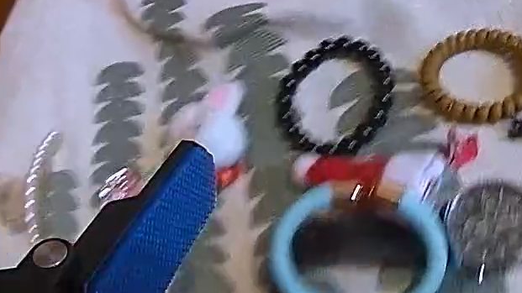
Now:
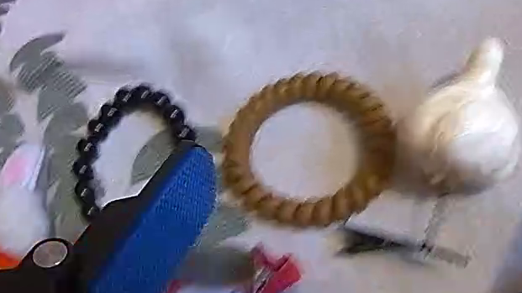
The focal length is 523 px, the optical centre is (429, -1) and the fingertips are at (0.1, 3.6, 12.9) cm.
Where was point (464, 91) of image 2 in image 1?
out of view
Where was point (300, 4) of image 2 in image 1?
out of view
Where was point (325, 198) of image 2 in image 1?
[497, 103]
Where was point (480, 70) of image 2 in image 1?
out of view
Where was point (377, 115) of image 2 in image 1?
out of view
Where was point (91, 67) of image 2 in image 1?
[297, 25]
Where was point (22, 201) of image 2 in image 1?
[226, 123]
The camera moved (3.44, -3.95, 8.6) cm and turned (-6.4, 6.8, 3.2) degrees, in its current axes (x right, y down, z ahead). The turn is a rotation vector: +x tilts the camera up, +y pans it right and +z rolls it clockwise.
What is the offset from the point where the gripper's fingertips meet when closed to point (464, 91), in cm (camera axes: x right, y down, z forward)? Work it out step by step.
In image 1: out of view, so can't triangulate
Depth ≈ 13.4 cm
Right of the camera = (x - centre x) · depth / focal length = (464 - 429) · 13.4 / 523 = 0.9 cm
Down from the camera = (y - centre y) · depth / focal length = (91 - (-1)) · 13.4 / 523 = 2.4 cm
From the fingertips = (right, down, depth) - fingertips = (0.9, 2.4, 13.4) - (0.1, 3.6, 12.9) = (0.8, -1.2, 0.5) cm
Is that point where the fingertips would close? maybe
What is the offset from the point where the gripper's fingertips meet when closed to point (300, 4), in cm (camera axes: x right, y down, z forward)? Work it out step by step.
In image 1: out of view, so can't triangulate
Depth ≈ 18.1 cm
Right of the camera = (x - centre x) · depth / focal length = (300 - 429) · 18.1 / 523 = -4.5 cm
Down from the camera = (y - centre y) · depth / focal length = (4 - (-1)) · 18.1 / 523 = 0.2 cm
From the fingertips = (right, down, depth) - fingertips = (-4.5, 0.2, 18.1) - (0.1, 3.6, 12.9) = (-4.6, -3.4, 5.2) cm
Is that point where the fingertips would close? no
